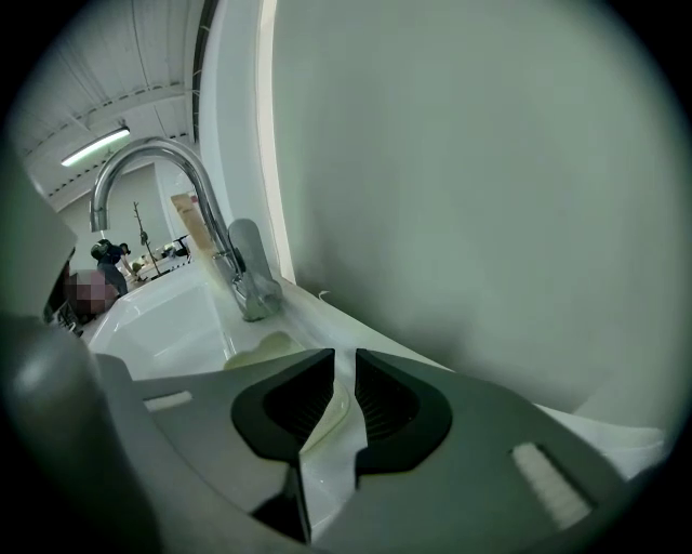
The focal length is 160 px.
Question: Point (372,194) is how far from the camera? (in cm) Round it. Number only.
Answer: 24

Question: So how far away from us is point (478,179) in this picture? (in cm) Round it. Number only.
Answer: 13

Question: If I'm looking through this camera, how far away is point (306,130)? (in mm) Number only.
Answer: 268

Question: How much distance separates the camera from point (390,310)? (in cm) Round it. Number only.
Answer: 30

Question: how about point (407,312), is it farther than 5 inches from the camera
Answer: yep

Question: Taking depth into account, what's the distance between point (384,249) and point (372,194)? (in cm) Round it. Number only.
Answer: 9

